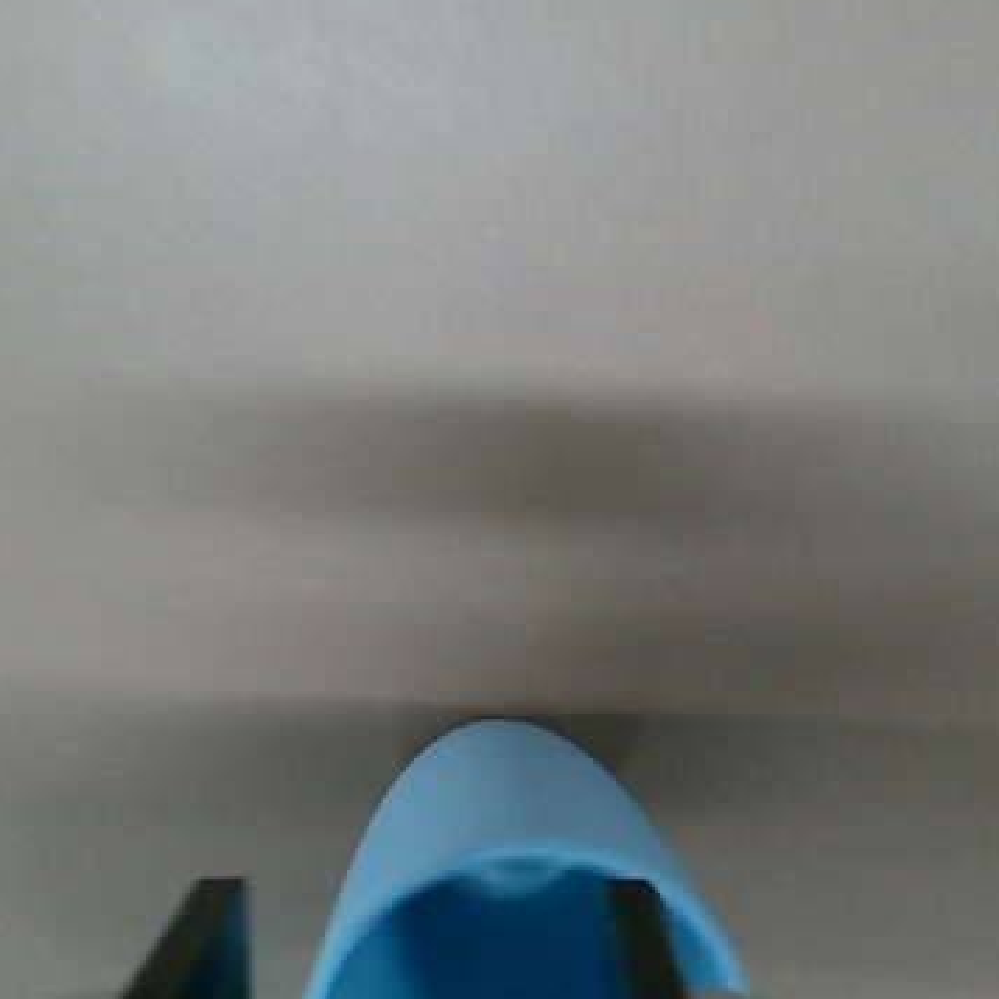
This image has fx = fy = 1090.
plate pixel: plate not visible
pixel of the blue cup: (499, 978)
